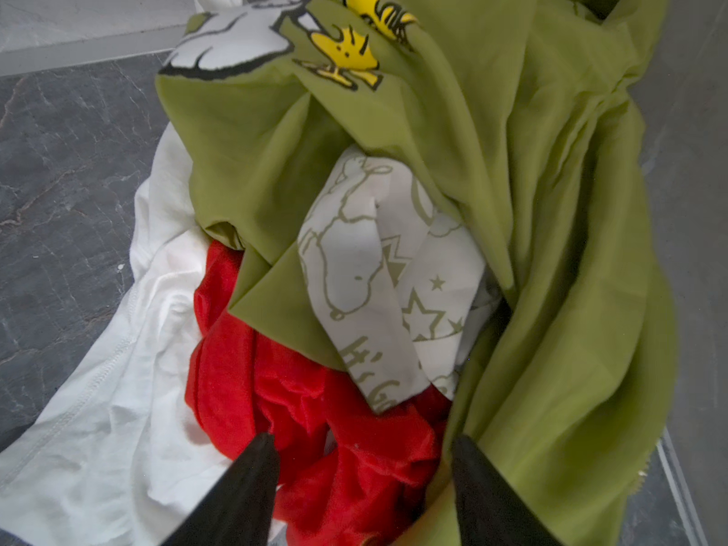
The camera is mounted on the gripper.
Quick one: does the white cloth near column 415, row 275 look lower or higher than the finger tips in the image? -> higher
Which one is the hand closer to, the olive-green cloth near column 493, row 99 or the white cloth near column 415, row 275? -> white cloth
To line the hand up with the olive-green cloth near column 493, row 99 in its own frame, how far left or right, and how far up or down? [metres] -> 0.056 to the right / 0.091 up
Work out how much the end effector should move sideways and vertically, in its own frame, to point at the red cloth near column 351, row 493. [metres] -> 0.004 to the left / 0.050 down
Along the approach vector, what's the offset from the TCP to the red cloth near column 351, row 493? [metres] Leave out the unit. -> 0.015
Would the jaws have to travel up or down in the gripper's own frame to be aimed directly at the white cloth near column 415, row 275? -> up
